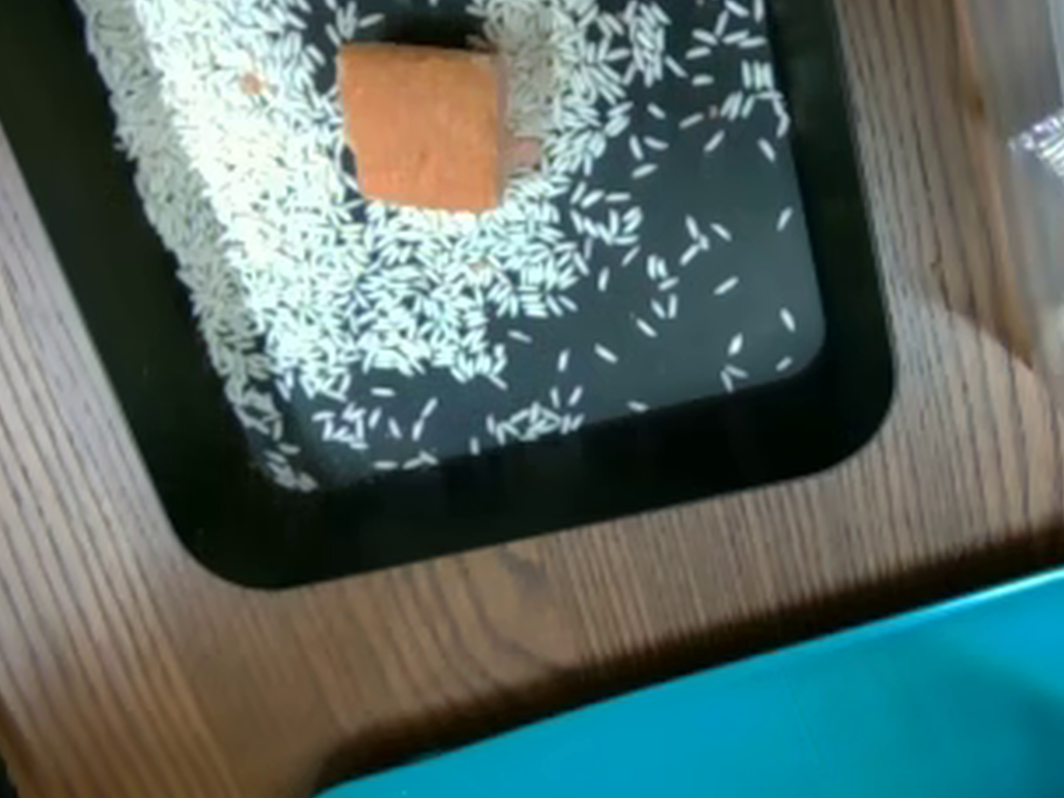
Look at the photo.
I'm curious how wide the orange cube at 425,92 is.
~3.7 cm
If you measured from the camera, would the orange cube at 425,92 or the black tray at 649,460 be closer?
the orange cube
